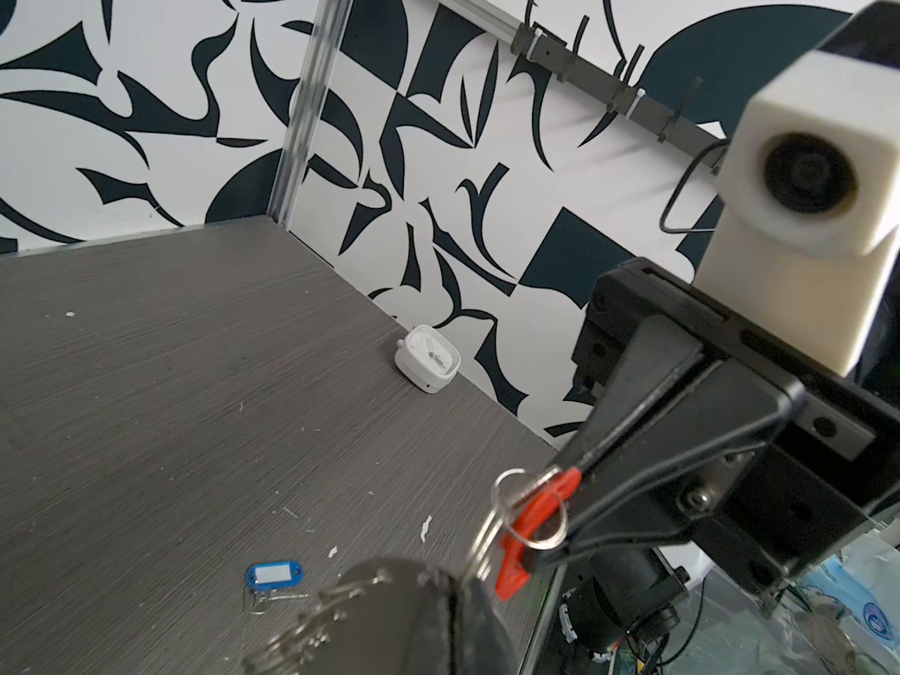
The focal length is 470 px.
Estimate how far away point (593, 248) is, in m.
0.71
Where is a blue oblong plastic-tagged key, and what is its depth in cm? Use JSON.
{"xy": [270, 575], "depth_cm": 41.8}
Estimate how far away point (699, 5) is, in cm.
57.2
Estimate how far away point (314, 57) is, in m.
0.80
